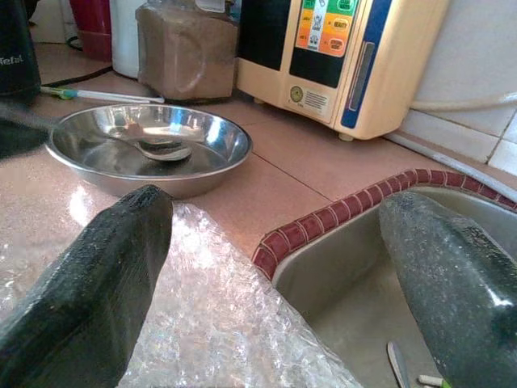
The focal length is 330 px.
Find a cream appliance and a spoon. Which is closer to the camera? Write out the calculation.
Cream appliance: at (340, 62), depth ≈ 34.3 cm
Spoon: at (157, 149), depth ≈ 29.0 cm
Depths: 29.0 < 34.3
Closer: spoon
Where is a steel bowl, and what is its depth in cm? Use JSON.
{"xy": [107, 162], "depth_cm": 27.4}
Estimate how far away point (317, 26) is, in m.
0.350
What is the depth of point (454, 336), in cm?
6.6
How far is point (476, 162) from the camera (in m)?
0.401
